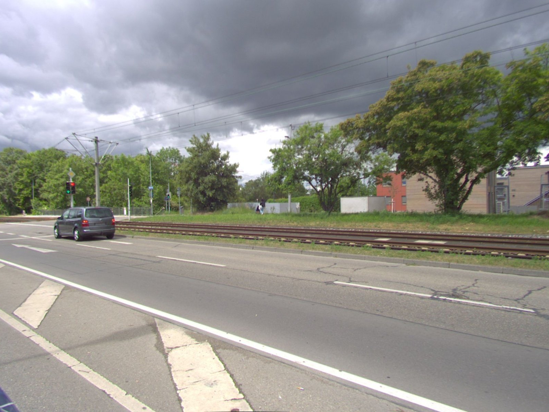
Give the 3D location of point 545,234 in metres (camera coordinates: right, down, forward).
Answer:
(10.38, 1.07, 13.99)

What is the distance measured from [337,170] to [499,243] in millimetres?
12556

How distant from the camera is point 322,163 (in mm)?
23219

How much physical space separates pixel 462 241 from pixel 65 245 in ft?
52.8

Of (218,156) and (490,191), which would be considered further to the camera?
(218,156)

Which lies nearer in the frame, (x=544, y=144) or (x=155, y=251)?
(x=155, y=251)

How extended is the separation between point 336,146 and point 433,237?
10412 mm

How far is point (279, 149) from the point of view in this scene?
1059 inches

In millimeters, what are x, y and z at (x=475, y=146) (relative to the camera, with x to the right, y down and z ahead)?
(9603, -2795, 17165)

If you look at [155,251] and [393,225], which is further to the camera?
[393,225]

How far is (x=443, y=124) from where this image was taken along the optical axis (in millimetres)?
16512

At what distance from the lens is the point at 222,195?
41068 mm

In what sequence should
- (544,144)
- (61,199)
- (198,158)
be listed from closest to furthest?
(544,144), (198,158), (61,199)

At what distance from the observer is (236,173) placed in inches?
1660

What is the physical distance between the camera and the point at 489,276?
7.11 m

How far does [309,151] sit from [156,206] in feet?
109

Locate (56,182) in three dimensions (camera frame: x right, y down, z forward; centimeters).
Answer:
(-4792, -498, 7180)

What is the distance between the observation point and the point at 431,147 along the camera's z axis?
1664 cm

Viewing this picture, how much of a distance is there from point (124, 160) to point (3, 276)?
4822 centimetres

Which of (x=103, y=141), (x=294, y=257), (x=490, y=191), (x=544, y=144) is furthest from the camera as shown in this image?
(x=490, y=191)

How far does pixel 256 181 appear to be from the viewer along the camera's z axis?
74.8 m

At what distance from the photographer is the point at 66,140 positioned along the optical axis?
27378 mm

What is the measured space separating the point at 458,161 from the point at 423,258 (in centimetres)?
1128
